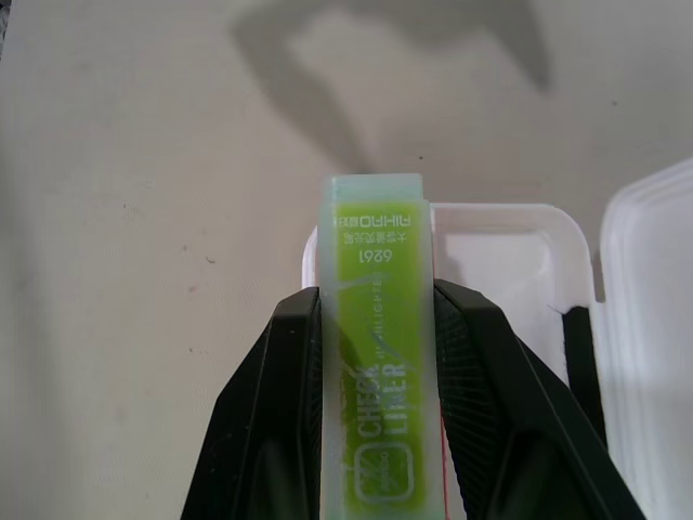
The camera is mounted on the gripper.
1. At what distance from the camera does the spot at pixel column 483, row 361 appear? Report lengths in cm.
approx. 6.6 centimeters
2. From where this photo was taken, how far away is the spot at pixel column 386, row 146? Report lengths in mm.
approx. 162 millimeters
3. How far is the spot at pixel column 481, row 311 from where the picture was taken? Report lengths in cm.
approx. 7.8 centimeters
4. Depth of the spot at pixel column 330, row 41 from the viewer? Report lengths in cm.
approx. 16.4 centimeters
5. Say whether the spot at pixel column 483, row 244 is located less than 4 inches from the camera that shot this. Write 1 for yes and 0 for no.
0
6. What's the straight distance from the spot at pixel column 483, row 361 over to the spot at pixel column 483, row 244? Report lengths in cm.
approx. 9.8 centimeters
